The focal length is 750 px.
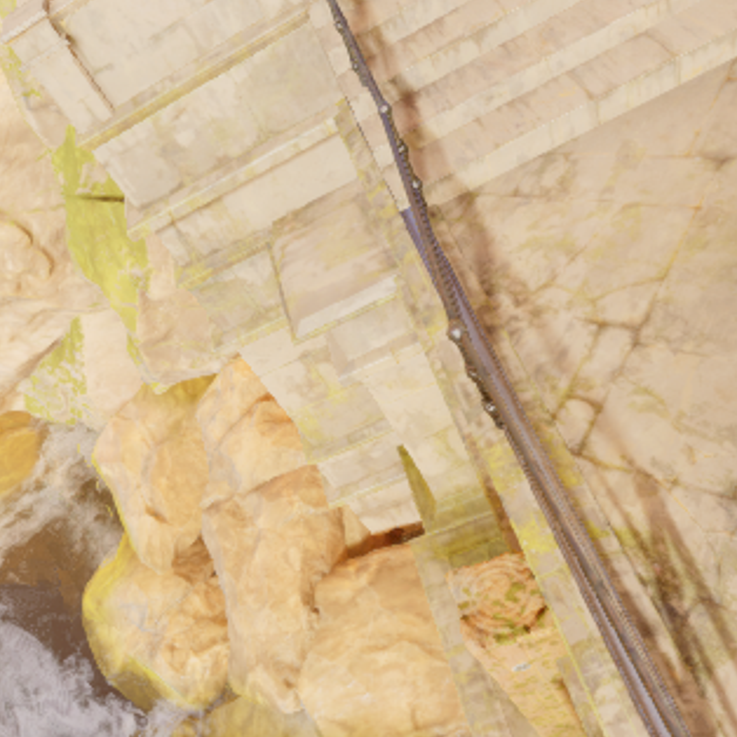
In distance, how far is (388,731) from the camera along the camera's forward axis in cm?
1134

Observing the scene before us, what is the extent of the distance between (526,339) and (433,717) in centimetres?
830

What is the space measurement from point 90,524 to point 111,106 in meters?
13.1

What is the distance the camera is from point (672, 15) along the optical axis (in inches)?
244

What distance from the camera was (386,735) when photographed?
1133cm

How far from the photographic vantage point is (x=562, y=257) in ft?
18.0

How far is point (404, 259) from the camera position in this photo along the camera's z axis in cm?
597

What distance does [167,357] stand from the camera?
593 inches

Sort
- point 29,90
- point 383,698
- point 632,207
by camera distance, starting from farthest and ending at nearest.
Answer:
1. point 29,90
2. point 383,698
3. point 632,207

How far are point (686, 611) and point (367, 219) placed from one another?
500cm

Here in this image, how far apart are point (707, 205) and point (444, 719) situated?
8799 mm

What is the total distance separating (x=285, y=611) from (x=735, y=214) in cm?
927

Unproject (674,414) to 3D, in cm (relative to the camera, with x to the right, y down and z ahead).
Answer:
(165, 27, 453)

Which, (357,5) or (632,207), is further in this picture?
(357,5)

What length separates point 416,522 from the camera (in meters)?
13.4

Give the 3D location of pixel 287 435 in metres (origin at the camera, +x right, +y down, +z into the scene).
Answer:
(-1.57, 1.27, 13.89)

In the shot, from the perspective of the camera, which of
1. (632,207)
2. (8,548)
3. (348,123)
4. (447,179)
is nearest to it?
(632,207)

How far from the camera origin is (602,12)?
621 centimetres

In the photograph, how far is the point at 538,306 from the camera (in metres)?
5.30

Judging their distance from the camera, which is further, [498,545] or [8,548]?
[8,548]

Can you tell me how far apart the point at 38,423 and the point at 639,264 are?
17623 mm

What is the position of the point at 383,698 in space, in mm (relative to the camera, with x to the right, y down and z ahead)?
(178, 5073, 11488)

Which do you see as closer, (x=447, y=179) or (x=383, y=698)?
(x=447, y=179)
